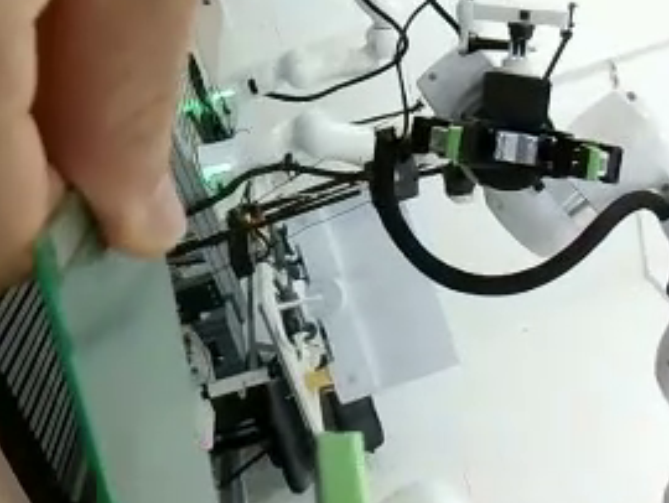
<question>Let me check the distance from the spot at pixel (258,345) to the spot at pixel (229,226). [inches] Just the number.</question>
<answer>17.7</answer>
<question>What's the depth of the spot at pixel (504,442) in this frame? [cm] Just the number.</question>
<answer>408.6</answer>
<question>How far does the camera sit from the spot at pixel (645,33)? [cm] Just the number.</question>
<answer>409.9</answer>
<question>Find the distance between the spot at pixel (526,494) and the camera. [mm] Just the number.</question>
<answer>3731</answer>
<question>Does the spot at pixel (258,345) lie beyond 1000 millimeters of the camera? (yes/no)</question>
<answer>yes</answer>
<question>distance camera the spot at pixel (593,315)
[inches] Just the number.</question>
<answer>183.0</answer>
